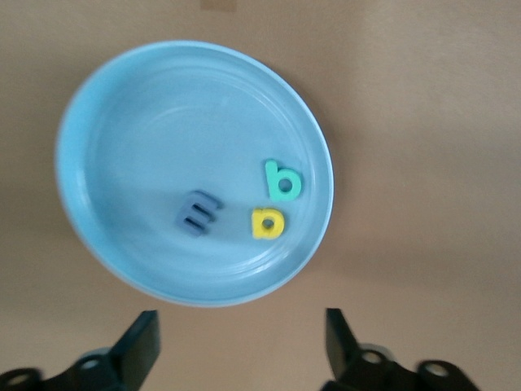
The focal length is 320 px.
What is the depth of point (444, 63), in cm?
21.0
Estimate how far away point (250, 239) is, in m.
0.26
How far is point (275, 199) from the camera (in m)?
0.24
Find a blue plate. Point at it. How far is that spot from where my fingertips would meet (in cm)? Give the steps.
Where the fingertips would meet: pixel (243, 318), depth ~ 16.4 cm
Blue plate: pixel (147, 122), depth ~ 22.8 cm
Ahead = object depth - fingertip depth = 22.8 - 16.4 = 6.4 cm
Right of the fingertips ~ -7.3 cm
Down from the fingertips ~ -11.8 cm
Distance = sqrt(ahead**2 + right**2 + down**2) = sqrt(6.4**2 + (-7.3)**2 + (-11.8)**2) = 15.3 cm
